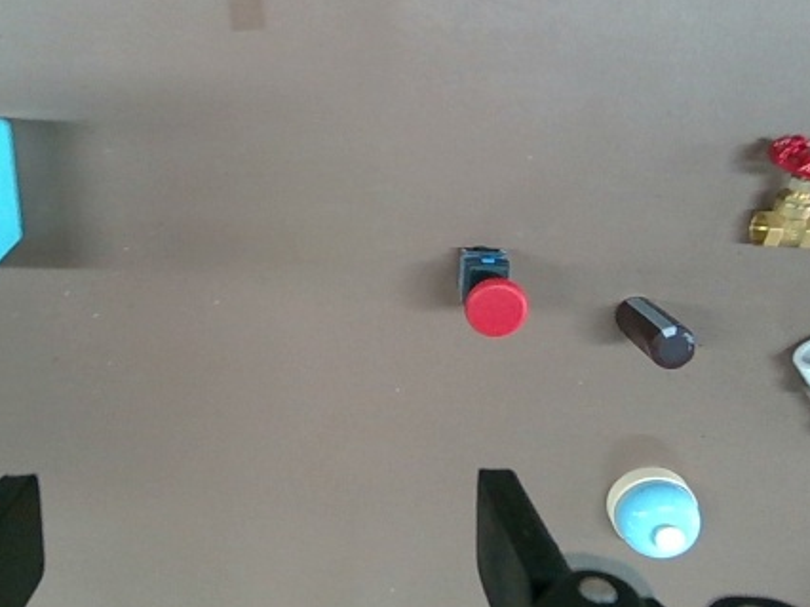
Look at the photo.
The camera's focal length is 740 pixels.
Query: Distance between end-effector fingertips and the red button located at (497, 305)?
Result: That's about 0.318 m.
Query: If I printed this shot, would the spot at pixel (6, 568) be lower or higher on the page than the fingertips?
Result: In the shot, the spot at pixel (6, 568) appears lower than the fingertips.
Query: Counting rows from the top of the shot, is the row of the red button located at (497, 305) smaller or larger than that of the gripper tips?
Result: The row number is smaller for the red button located at (497, 305).
